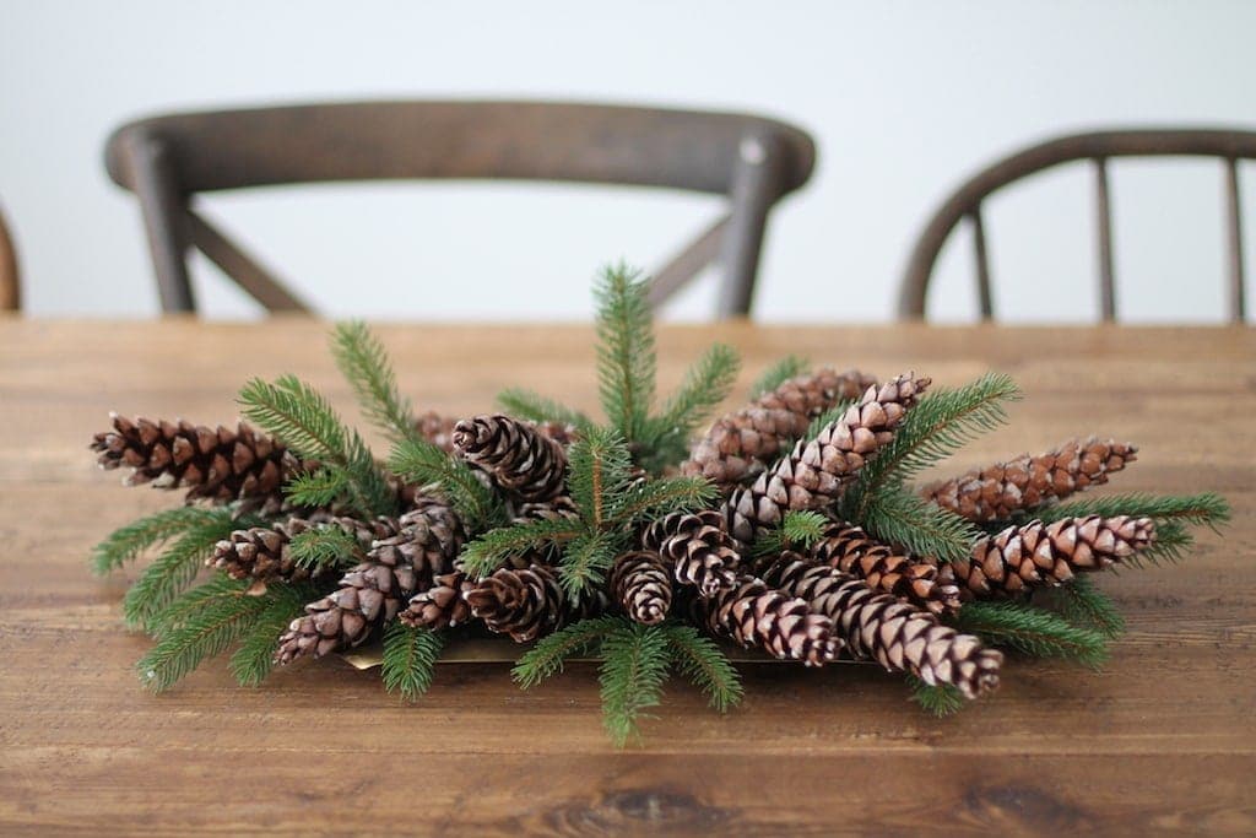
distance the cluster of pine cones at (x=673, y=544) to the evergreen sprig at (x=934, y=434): 6 in
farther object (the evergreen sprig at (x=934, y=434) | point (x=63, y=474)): point (x=63, y=474)
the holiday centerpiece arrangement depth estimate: 41 in
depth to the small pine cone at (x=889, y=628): 38 in
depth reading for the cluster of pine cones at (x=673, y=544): 40 in
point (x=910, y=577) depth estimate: 39 in
